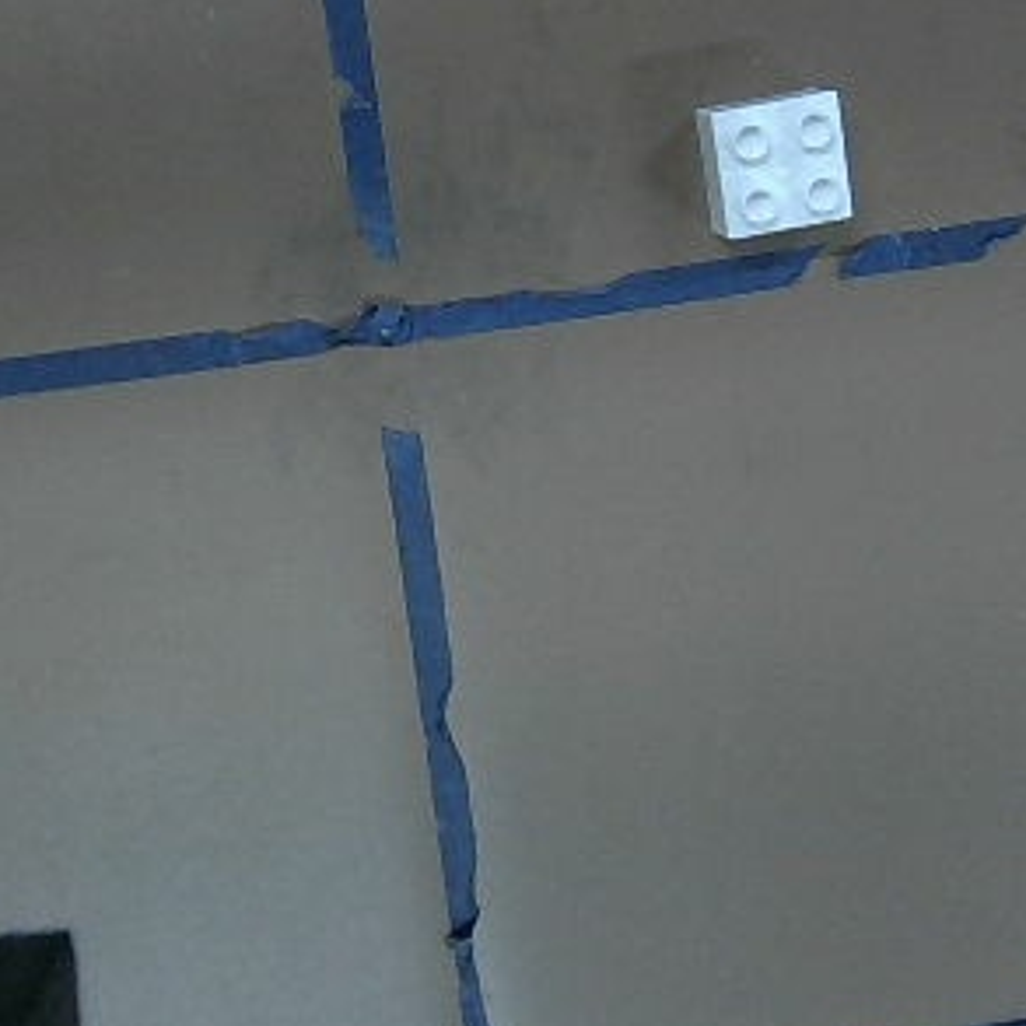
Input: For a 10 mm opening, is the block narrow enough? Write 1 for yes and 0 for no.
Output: 0
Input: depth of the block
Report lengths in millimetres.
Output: It's roughly 399 mm from the lens.
